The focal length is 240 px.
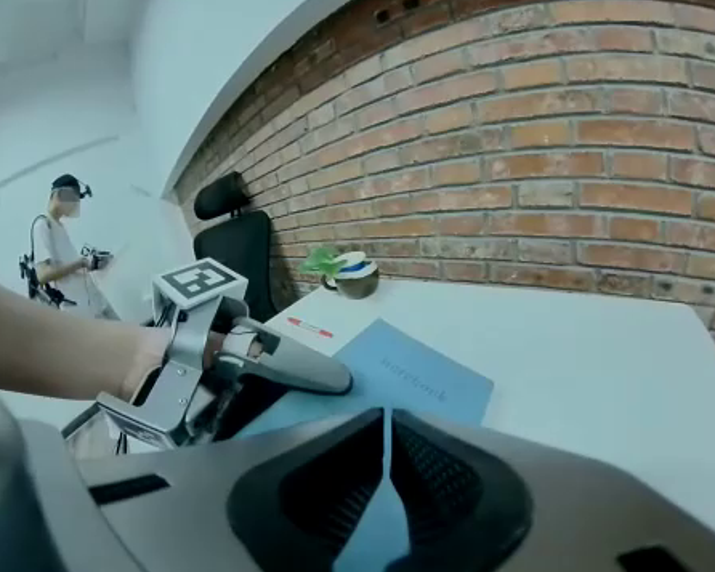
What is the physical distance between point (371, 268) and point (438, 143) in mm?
316

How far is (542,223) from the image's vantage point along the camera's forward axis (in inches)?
15.74

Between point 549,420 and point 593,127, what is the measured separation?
19.01 inches

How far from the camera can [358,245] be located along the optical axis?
0.766m

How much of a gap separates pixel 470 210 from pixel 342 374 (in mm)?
468

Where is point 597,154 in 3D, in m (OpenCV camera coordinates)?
(0.416, -0.243, 0.279)

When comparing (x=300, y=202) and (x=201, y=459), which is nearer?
(x=201, y=459)

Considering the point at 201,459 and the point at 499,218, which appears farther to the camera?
the point at 499,218

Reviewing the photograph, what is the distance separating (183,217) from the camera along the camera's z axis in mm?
2042

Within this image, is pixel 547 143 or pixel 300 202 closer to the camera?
pixel 547 143

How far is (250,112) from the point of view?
2.714ft

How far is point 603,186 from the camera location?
29.2cm

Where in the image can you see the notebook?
(422, 378)

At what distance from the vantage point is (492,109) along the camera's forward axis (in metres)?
0.369

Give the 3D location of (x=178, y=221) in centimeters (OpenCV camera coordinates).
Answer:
(-168.0, -59.6, 202.9)

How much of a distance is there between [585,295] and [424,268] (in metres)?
0.399

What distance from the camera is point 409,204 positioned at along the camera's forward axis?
0.587 m

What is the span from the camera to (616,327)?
22.7 cm

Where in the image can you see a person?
[60,242]
